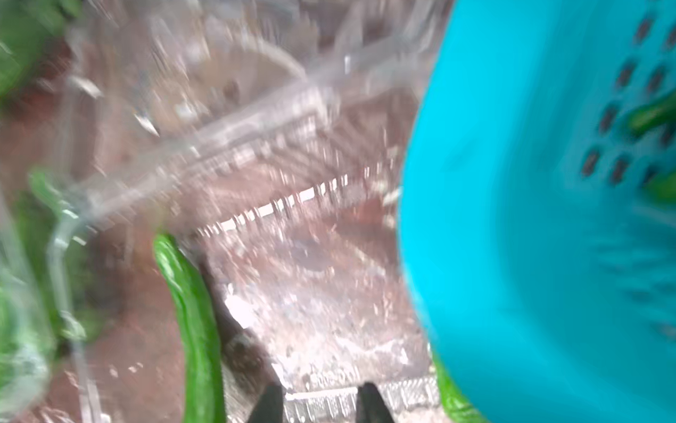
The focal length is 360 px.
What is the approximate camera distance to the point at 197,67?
18.2 centimetres

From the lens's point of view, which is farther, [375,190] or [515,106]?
[375,190]

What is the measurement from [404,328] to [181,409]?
0.131 meters

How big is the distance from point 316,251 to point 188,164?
3.28 inches

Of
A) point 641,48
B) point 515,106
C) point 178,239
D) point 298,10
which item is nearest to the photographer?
point 515,106

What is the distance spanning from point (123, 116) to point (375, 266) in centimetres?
16.2

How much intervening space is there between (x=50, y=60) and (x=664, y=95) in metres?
0.309

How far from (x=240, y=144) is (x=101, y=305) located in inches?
5.09

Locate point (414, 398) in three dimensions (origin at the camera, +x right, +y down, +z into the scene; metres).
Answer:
(0.032, 0.075, 0.160)

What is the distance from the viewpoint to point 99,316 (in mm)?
209

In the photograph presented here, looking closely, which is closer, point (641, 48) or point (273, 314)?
point (641, 48)

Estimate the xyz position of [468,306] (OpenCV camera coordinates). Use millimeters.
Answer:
(17, 12, 50)

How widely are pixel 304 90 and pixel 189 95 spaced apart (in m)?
0.066

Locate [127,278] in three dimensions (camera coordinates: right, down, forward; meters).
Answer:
(-0.122, 0.036, 0.202)

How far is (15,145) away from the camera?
0.224 meters

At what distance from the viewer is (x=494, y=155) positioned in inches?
1.90

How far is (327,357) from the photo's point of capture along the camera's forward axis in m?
0.170

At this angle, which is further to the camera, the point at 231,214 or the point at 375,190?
the point at 231,214

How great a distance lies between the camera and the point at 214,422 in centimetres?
15.9

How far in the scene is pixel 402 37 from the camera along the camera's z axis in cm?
15.3

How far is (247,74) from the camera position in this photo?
174mm

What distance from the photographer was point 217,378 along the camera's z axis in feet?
0.547

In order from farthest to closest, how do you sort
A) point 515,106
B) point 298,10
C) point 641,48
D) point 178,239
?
point 178,239 → point 298,10 → point 641,48 → point 515,106
